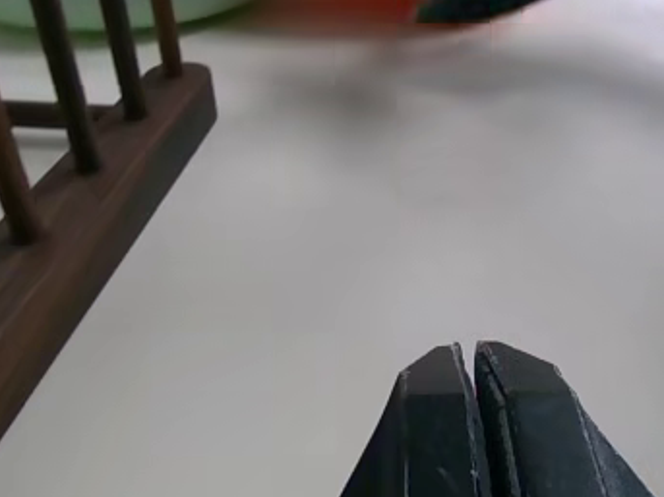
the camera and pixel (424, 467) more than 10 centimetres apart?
No.
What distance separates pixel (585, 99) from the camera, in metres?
From the viewpoint of this photo, pixel (585, 99) is 0.310 metres away.
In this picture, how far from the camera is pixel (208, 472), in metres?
Pixel (208, 472) lies at roughly 0.155 metres from the camera.
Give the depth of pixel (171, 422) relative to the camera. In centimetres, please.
The range from the camera to pixel (171, 422) is 16.7 centimetres.
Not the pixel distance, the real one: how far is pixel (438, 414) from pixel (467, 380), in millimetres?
Pixel (438, 414) and pixel (467, 380) are 11 millimetres apart.
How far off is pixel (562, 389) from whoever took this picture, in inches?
The depth of pixel (562, 389) is 3.0 inches.
